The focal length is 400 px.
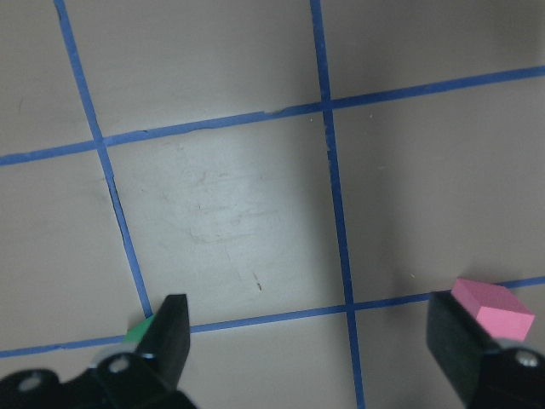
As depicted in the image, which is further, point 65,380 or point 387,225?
point 65,380

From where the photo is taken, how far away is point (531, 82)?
399 mm

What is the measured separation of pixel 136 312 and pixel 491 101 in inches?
18.14

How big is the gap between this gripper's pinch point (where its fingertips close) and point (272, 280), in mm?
313

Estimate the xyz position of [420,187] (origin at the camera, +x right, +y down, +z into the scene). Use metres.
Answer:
(0.153, -0.018, 0.433)

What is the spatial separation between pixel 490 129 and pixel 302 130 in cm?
19.5

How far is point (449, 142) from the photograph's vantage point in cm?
41.8

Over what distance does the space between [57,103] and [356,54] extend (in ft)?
1.007

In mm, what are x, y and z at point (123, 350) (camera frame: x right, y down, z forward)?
(-42, 39, 106)

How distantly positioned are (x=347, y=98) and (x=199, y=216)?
202 mm

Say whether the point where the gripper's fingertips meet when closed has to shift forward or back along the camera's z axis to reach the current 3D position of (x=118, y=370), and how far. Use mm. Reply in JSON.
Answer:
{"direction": "back", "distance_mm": 63}

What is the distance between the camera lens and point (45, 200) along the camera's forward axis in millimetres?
438

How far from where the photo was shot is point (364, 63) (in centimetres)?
39.5

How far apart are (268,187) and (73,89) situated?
0.222 m

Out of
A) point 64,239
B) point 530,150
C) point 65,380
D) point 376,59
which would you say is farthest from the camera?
point 65,380

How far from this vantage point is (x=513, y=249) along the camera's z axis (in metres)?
0.454

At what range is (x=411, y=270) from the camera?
46.3 cm

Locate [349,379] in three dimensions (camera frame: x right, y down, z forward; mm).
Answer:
(90, 226, 510)

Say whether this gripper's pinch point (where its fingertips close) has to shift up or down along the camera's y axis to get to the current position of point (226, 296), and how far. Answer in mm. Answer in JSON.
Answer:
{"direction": "down", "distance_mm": 73}

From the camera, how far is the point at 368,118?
41.1 cm

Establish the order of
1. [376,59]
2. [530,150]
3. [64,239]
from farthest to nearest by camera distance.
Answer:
[64,239] > [530,150] > [376,59]

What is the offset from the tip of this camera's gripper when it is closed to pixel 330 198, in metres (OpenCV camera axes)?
(0.045, -0.044, 0.278)

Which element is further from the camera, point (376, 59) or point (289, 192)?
point (289, 192)

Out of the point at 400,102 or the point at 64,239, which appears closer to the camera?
the point at 400,102

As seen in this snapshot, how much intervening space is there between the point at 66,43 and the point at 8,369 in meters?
0.411

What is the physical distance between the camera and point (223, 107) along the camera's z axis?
408mm

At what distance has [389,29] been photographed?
1.264 ft
